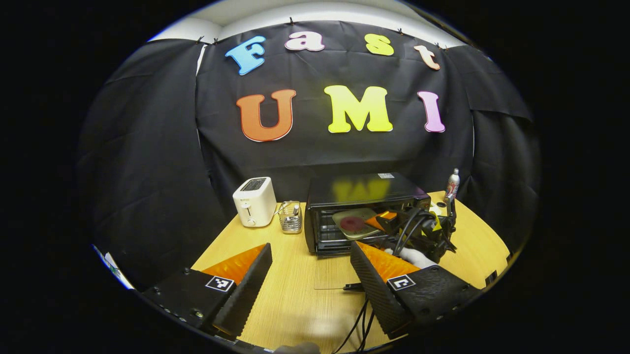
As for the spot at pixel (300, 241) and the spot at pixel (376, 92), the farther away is the spot at pixel (376, 92).
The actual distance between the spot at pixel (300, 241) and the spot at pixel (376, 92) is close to 826 millimeters.
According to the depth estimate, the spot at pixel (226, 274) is 77 millimeters from the camera.
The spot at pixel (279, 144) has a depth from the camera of 716 millimeters.
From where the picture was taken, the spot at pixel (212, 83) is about 570 millimeters away.
